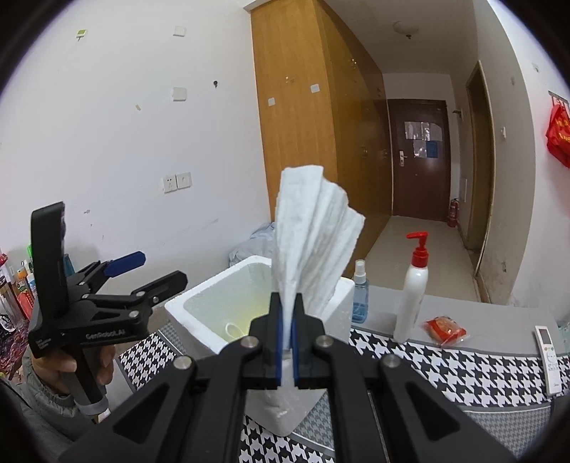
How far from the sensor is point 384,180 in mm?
2727

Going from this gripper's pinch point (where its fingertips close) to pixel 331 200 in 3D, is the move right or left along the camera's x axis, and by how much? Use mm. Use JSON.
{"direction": "right", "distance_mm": 29}

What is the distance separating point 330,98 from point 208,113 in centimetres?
76.7

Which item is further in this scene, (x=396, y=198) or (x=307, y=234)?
(x=396, y=198)

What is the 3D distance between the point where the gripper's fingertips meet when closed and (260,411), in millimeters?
151

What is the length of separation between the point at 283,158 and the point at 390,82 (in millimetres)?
2942

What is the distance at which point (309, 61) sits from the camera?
1.083 metres

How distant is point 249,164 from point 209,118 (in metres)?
0.460

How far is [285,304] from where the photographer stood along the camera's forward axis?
0.353 ft

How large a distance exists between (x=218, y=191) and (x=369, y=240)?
1674 mm

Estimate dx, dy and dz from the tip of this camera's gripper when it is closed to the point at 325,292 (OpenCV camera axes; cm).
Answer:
(2.3, -0.6, 0.2)

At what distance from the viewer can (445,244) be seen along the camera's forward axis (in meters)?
2.223

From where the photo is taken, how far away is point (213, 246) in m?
1.352

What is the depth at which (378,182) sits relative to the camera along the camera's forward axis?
2.408 meters

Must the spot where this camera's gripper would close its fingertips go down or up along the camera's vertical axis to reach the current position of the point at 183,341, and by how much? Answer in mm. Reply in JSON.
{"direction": "down", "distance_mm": 92}

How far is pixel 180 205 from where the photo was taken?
111.4 centimetres

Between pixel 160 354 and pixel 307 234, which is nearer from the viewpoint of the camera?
pixel 307 234

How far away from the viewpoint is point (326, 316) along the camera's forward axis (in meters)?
0.205

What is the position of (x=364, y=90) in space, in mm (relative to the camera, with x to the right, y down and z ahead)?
(821, -1572, 1748)

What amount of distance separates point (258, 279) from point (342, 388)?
0.297 metres

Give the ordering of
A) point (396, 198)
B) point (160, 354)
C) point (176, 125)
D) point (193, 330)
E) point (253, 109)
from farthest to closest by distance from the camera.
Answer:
1. point (396, 198)
2. point (253, 109)
3. point (176, 125)
4. point (160, 354)
5. point (193, 330)

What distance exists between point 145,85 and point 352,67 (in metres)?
1.706

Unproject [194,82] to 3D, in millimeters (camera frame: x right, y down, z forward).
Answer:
(-550, -972, 976)

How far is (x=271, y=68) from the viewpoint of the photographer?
1247 mm

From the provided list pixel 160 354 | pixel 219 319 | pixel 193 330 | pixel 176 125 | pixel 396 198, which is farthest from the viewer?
pixel 396 198

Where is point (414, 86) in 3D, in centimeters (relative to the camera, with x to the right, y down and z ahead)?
(211.0, -255.7, 239.8)

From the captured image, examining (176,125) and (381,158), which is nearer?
(176,125)
